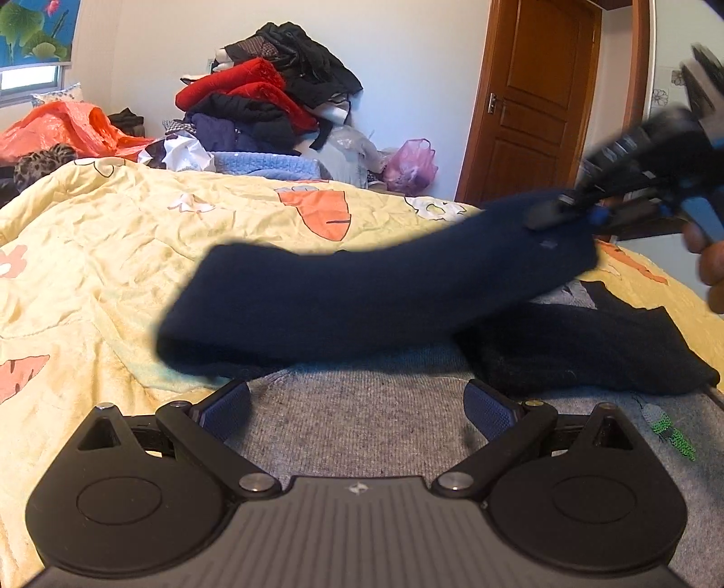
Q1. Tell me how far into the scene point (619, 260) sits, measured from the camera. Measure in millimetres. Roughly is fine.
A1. 485

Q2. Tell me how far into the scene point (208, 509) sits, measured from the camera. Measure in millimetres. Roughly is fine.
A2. 48

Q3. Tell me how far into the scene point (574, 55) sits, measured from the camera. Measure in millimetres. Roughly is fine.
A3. 1543

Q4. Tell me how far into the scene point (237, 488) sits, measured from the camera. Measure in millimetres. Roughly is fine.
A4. 57

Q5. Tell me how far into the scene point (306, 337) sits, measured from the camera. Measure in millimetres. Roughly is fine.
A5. 183

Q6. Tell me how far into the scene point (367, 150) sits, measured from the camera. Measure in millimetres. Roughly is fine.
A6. 1668

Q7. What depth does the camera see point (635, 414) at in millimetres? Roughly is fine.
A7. 172

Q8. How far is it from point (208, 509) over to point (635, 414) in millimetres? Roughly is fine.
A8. 263

